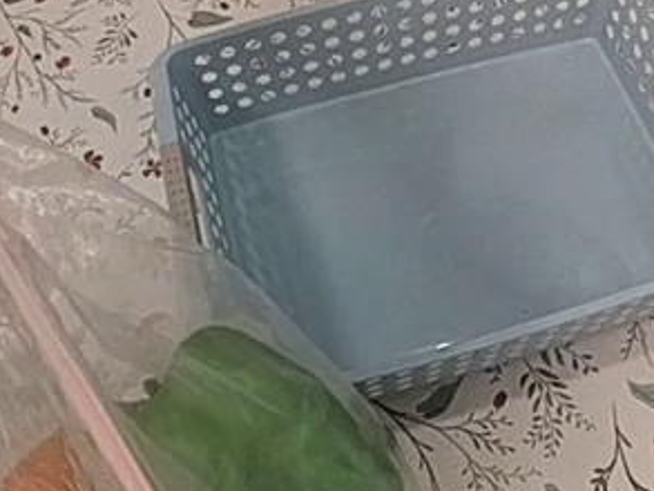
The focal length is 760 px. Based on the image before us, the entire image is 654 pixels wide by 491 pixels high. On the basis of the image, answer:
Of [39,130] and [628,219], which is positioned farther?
[39,130]

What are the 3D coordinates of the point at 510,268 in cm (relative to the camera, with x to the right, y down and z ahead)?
(10.3, 1.3, 42.0)

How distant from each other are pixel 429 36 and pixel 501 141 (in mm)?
76

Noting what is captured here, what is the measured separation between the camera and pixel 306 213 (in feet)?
1.470

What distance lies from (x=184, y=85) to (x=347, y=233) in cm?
12.6

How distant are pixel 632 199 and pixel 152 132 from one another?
0.304 m

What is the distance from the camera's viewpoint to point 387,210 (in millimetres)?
443

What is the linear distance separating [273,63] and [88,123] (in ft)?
0.480

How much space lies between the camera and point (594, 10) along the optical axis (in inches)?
17.94

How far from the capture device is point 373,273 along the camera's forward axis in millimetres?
427

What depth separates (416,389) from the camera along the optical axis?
1.307 ft

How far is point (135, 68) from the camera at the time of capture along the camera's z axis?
0.513m

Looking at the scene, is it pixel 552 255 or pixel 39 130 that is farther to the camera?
pixel 39 130

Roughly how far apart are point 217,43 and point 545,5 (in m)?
0.202

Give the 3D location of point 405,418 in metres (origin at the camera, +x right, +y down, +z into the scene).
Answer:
(0.042, 0.090, 0.393)

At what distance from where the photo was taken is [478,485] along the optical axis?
0.374 meters

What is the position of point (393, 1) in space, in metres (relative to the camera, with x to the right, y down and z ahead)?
(0.039, -0.137, 0.414)

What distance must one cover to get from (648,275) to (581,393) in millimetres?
79

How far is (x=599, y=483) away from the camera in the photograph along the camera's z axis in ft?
1.202

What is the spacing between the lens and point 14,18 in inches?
21.79
